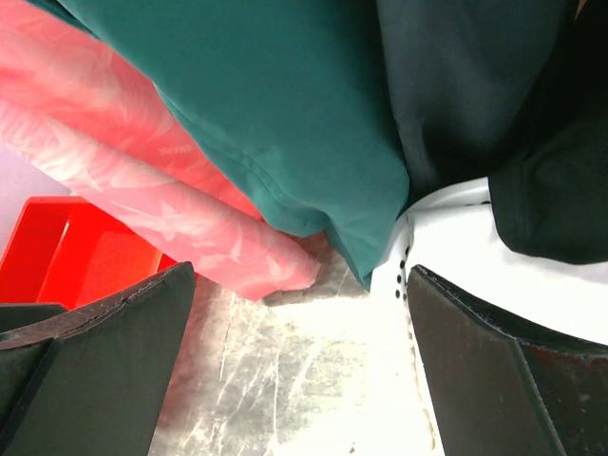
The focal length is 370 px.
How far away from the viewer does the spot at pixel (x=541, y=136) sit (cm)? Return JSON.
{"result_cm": 26.8}
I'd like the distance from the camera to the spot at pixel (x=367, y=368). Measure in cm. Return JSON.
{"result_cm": 34.7}
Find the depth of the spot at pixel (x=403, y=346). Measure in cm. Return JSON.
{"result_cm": 27.7}
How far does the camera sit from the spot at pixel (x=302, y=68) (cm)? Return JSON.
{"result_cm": 18.2}
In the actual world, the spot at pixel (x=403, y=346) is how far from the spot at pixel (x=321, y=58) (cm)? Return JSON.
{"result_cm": 20.6}
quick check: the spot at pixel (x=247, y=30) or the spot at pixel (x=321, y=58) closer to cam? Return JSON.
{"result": "spot at pixel (x=247, y=30)"}
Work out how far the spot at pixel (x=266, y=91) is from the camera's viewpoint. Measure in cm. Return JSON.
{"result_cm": 16.7}
